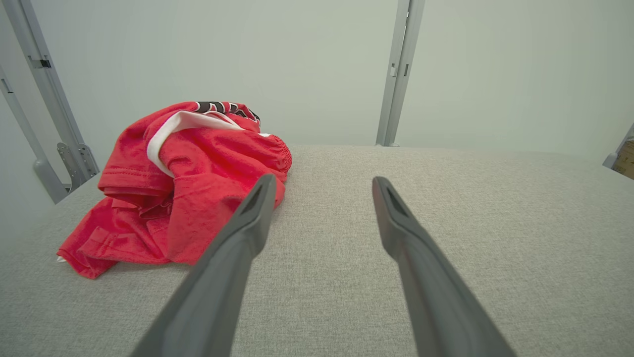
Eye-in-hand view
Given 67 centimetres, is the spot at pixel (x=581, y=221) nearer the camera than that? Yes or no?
yes
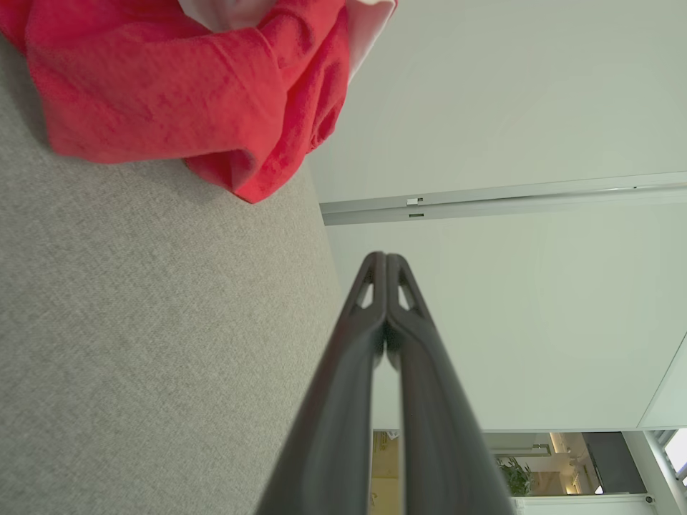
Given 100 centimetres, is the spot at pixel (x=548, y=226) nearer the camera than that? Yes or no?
yes
